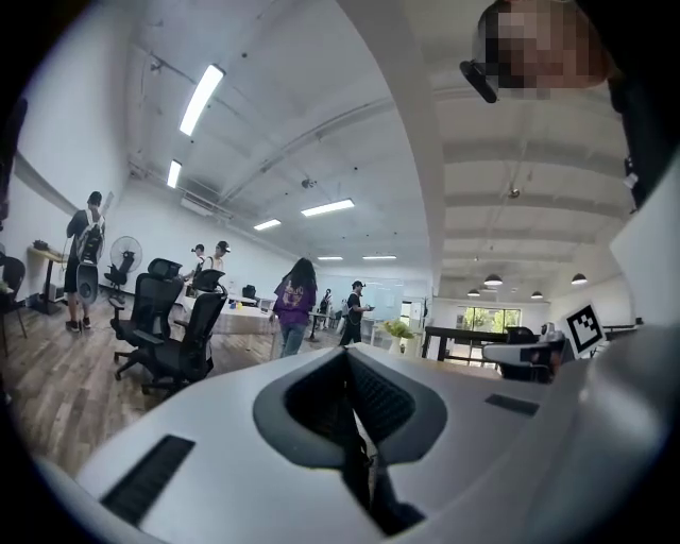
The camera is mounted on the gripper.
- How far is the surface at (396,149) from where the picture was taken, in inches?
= 89.5
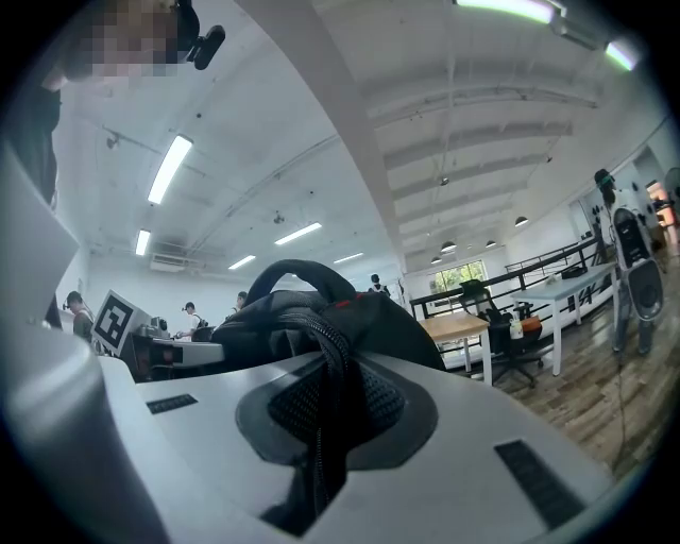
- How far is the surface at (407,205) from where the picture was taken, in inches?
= 186.4
